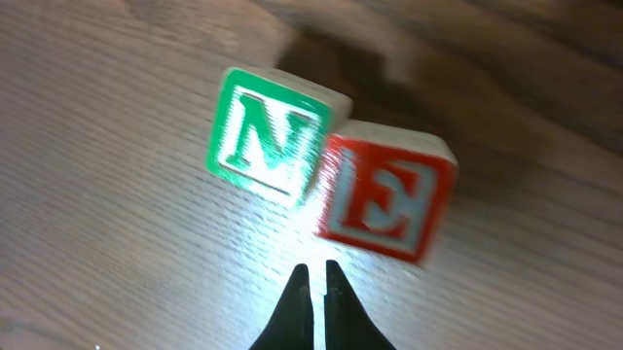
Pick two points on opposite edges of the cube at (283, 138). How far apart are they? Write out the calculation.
Physical span ≈ 2.9 cm
Endpoints: (216, 112), (321, 153)
Span in the image = √((321 - 216)² + (153 - 112)²) = 113 px
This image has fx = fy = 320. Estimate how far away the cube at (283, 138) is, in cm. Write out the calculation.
Distance = focal length × physical span / span in the image = 320 × 2.9 / 113 = 8.2 cm
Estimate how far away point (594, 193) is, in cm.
9.1
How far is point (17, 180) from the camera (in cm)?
15.4
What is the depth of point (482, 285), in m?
0.11
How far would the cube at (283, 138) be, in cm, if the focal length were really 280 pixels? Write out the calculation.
Distance = focal length × physical span / span in the image = 280 × 2.9 / 113 = 7.2 cm
